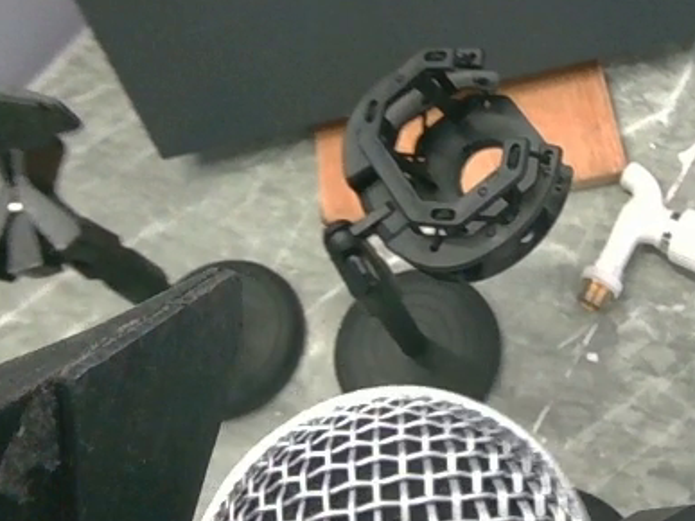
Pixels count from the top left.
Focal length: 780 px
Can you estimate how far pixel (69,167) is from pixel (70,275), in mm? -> 94 millimetres
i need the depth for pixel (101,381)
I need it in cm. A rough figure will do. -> 11 centimetres
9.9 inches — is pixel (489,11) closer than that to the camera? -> no
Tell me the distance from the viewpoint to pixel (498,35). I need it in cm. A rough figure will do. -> 52 centimetres
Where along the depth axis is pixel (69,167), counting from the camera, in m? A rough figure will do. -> 0.66 metres
